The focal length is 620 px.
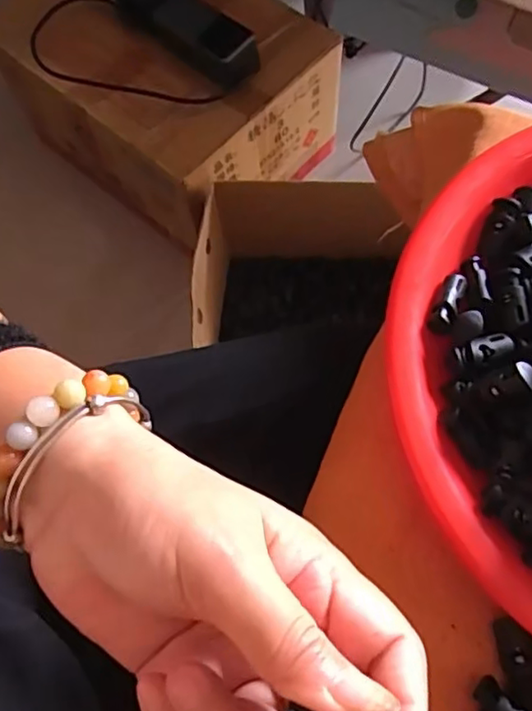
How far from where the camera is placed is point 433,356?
0.876 feet

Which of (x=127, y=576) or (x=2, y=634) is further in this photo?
(x=2, y=634)

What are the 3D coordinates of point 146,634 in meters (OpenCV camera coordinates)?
(-0.038, 0.089, 0.196)

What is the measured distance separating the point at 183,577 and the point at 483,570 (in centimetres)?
12.1

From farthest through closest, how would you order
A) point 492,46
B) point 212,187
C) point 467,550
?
point 212,187 → point 492,46 → point 467,550

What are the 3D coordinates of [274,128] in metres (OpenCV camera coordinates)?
(0.011, -0.279, 0.759)

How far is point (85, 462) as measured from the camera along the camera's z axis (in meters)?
0.191

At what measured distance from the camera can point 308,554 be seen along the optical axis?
0.190 m

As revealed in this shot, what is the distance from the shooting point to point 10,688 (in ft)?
0.873

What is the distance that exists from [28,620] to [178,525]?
153mm

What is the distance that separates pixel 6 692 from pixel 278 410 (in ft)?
0.563

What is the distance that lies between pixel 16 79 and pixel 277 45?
1.113 feet

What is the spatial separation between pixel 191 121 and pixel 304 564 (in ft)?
2.090

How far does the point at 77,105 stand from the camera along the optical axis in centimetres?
75.1

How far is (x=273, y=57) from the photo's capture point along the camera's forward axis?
74.8 cm

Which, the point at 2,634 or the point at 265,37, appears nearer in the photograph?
the point at 2,634

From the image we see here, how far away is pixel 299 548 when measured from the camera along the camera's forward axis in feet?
0.622

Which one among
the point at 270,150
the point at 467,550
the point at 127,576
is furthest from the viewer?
the point at 270,150

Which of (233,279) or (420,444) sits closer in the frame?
(420,444)

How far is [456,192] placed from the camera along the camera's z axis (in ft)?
0.931

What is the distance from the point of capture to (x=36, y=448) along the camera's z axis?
7.85 inches

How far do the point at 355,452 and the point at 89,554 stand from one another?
14.0 cm

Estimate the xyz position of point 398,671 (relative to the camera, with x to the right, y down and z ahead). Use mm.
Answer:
(37, 88, 171)
